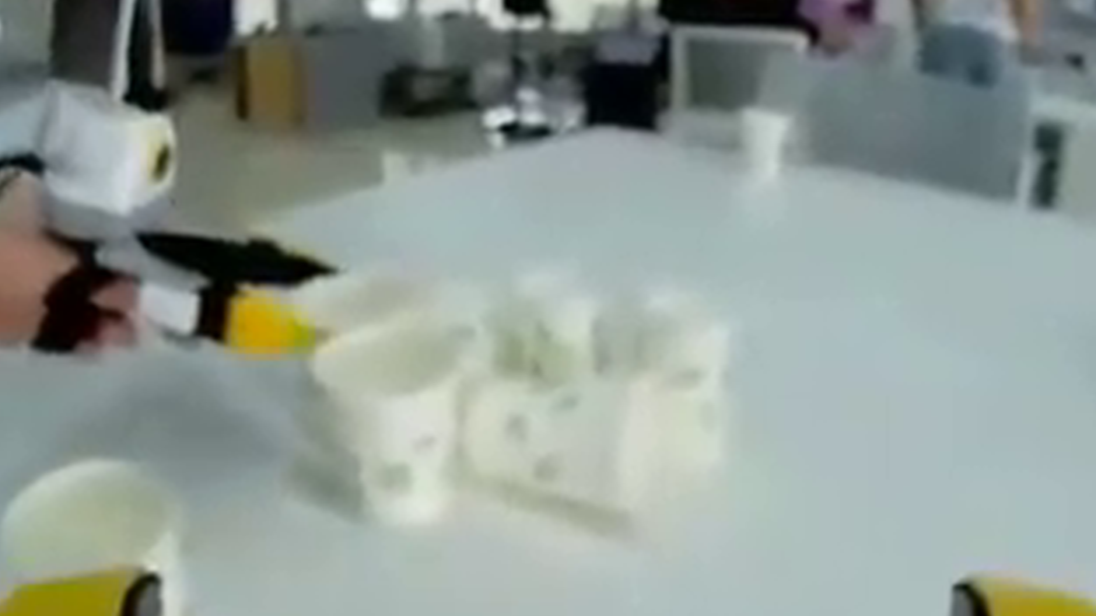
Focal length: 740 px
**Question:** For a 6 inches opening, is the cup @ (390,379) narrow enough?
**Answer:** Yes

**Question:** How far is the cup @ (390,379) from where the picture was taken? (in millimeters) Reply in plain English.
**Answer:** The estimated depth of the cup @ (390,379) from the camera is 347 millimeters.

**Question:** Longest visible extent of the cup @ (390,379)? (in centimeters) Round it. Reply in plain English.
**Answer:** At its longest, the cup @ (390,379) measures roughly 10 centimeters.

